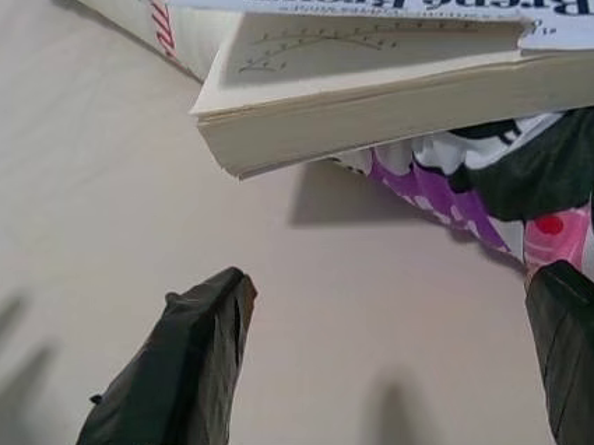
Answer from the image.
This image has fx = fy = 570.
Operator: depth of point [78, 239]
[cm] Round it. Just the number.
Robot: 29
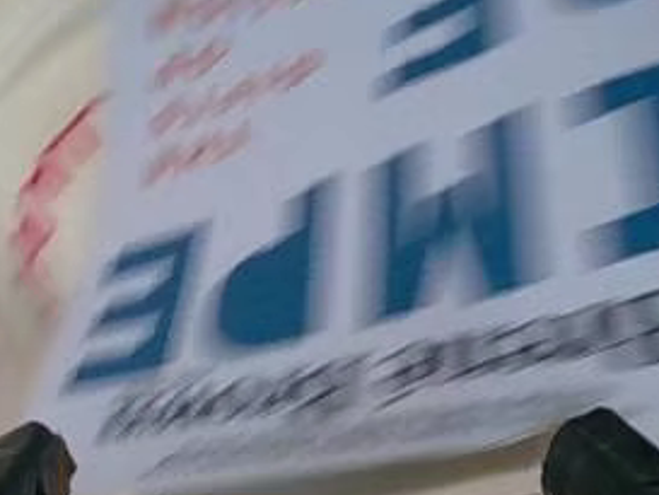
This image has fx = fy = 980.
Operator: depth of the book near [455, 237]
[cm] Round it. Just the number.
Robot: 18
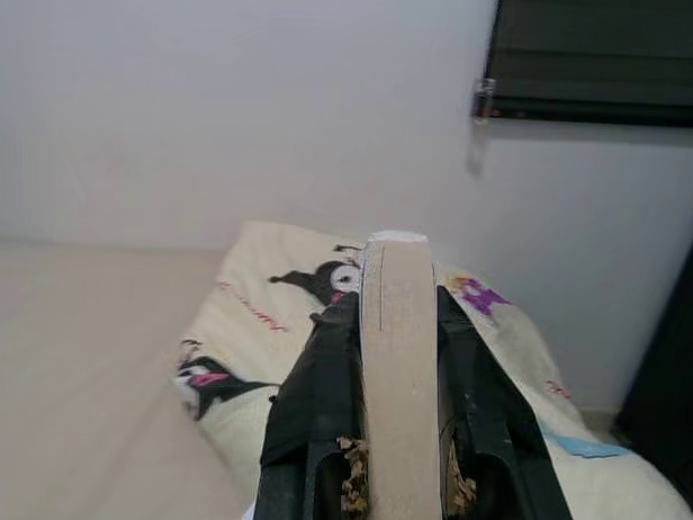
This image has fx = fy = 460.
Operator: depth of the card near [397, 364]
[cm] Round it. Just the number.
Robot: 8
